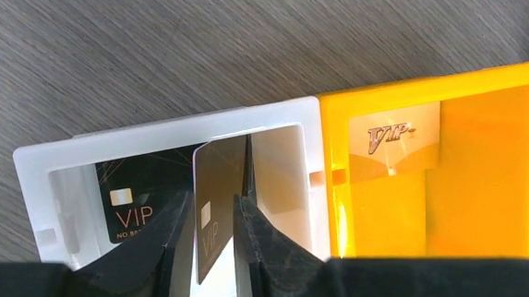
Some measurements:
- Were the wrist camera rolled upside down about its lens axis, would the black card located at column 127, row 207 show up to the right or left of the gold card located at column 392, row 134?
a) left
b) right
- b
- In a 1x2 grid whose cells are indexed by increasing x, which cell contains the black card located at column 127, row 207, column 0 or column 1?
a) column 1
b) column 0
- b
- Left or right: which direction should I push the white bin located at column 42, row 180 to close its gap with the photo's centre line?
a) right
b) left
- a
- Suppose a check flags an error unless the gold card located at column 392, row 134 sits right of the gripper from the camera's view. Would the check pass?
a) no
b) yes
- b
